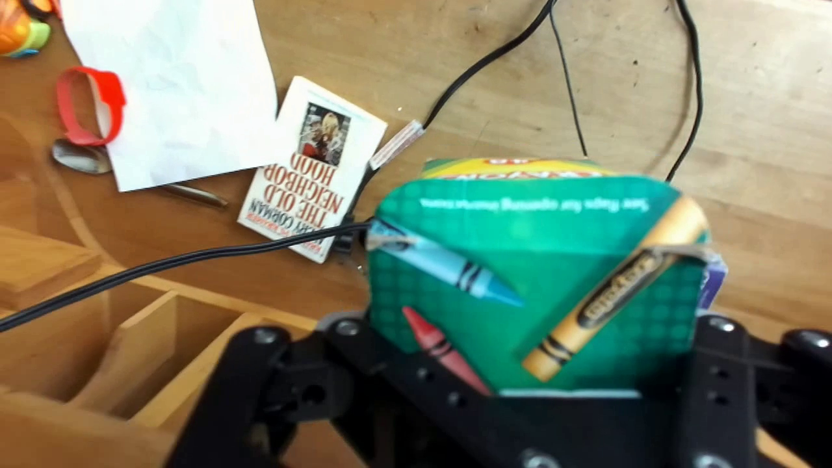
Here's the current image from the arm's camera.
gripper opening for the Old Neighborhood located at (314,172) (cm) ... 9.1
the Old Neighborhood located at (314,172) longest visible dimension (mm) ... 169
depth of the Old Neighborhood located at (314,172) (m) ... 0.514
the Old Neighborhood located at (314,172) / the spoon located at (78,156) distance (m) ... 0.280
